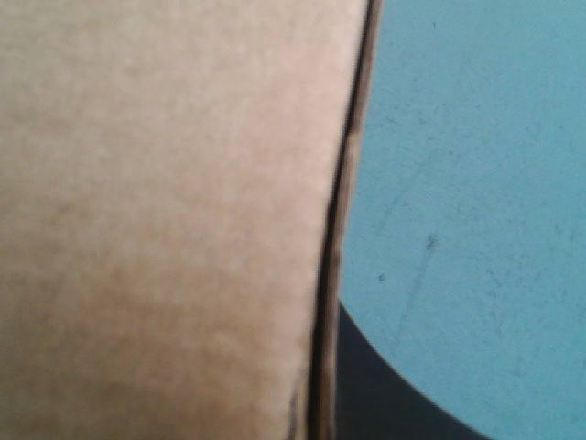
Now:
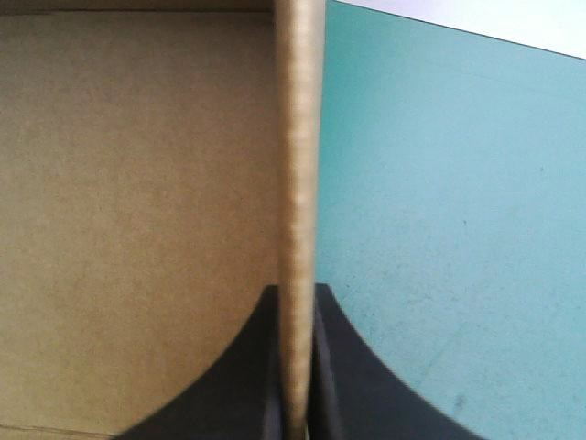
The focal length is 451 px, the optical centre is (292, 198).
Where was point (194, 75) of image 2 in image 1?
out of view
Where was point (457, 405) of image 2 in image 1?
[428, 247]
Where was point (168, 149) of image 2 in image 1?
out of view
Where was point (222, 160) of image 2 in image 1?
out of view
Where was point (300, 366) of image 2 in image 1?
moved
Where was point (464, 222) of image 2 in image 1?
[434, 25]
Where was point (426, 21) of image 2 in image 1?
out of view
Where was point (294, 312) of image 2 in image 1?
moved
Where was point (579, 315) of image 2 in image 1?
[560, 136]
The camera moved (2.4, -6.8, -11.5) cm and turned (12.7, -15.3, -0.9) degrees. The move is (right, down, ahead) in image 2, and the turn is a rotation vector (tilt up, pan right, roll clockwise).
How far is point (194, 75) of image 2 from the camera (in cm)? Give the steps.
Same point in image 1: out of view, so can't triangulate
Depth: about 16.3 cm
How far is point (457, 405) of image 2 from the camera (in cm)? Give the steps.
Same point in image 1: (428, 247)
Lens distortion: small
Without the rotation = (428, 247) rotated by (-12.7, 15.3, 0.9) degrees = (586, 371)
Disparity in x = 586 - 457 = 129 px
Pixels from centre = 586 - 292 = 294 px
Depth = (focal length * move right - pixels from centre * move ahead) / disparity = (451 * 2.4 - 294 * (-11.5)) / 129 = (1082.4 - (-3381)) / 129 = 4463.4 / 129 = 34.6 cm
